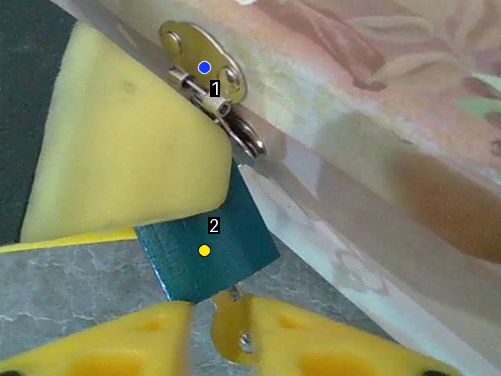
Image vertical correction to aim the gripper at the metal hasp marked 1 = up
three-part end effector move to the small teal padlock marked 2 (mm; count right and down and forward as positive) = [-3, -13, 6]
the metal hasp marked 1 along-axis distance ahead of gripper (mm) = 20
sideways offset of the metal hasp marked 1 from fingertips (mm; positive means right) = -3
